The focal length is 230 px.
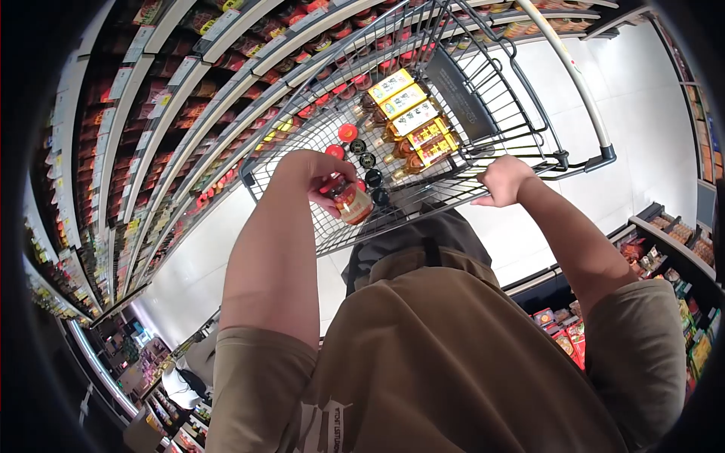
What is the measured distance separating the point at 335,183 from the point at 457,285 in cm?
27.4

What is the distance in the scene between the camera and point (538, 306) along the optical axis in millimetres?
1110

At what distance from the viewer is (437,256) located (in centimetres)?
51.2

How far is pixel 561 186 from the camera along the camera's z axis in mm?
1104

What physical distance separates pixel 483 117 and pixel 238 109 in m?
0.861

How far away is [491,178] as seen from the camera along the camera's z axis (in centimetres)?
40.4

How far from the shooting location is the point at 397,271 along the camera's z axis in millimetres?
514

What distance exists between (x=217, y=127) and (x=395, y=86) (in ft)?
2.383

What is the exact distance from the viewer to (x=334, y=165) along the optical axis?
1.265ft

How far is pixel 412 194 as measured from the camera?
78.7 cm

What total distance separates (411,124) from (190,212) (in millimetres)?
1722

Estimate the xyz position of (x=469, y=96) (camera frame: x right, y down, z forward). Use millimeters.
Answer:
(231, -334, 483)

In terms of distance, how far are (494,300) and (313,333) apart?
22.7cm

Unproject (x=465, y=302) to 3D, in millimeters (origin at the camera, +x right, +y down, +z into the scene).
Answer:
(116, 97, 282)

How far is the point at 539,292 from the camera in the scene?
1.137m

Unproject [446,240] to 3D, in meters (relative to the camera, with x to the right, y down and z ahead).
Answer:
(0.169, 0.025, 0.556)

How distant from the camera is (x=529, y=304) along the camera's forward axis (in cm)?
115.8

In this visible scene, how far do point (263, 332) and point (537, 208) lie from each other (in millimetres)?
389

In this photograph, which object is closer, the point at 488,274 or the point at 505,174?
the point at 505,174
